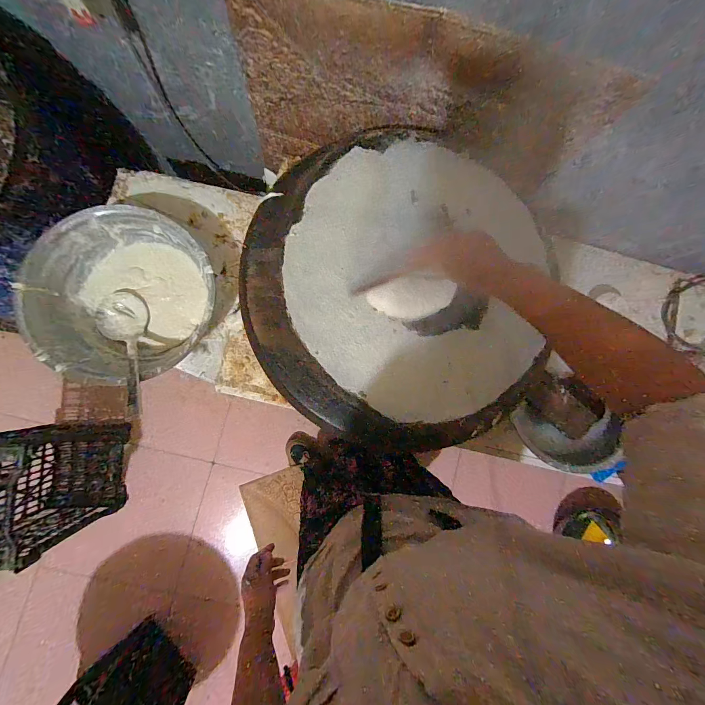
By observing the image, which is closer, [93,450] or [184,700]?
[184,700]

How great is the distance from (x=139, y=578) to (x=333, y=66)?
5.602 feet

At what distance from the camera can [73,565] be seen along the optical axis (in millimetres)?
1320

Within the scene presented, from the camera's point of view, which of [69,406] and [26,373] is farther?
[26,373]

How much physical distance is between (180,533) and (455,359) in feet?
4.325

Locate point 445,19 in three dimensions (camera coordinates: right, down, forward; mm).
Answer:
(136, -489, 469)

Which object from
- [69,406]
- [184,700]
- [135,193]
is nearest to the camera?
[135,193]

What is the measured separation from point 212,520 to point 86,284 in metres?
0.983

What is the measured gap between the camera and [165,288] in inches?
30.61

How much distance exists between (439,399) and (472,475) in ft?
3.440

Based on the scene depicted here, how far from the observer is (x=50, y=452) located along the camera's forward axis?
1191 mm

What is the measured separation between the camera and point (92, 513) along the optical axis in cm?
118.0

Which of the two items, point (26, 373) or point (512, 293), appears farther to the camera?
point (26, 373)

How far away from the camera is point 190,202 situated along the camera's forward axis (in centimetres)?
80.1

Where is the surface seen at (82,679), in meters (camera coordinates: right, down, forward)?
(-0.910, 1.104, 1.082)

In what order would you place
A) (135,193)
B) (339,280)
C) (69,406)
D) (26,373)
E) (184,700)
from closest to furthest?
(339,280)
(135,193)
(184,700)
(69,406)
(26,373)

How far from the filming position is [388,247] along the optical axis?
0.532 metres

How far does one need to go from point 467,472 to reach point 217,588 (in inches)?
43.44

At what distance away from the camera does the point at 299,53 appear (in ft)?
1.857

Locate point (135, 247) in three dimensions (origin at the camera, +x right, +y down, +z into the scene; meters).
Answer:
(-0.525, -0.253, 0.773)

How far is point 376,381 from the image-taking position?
0.520 metres

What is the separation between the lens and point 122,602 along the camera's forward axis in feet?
3.900

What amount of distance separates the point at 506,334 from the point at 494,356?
0.040 metres
